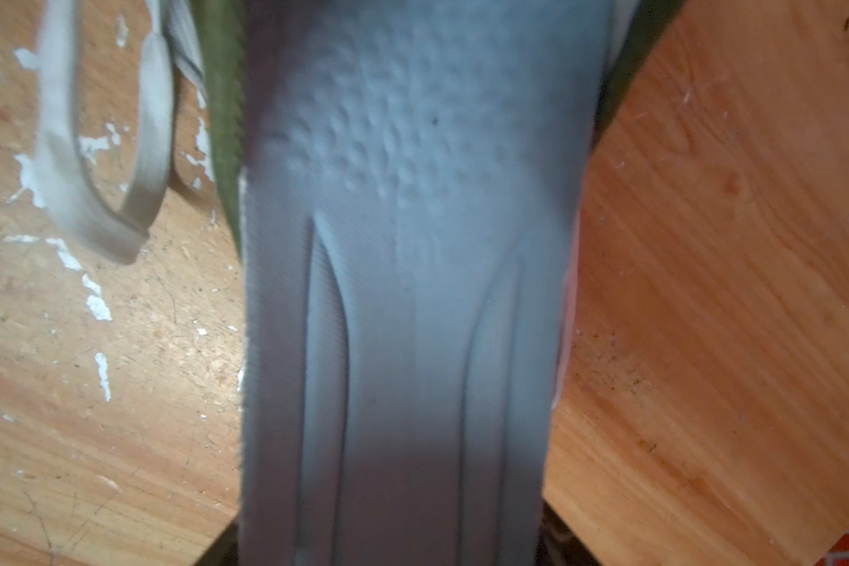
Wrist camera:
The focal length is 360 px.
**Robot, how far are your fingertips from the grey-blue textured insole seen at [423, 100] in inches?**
About 3.5 inches.

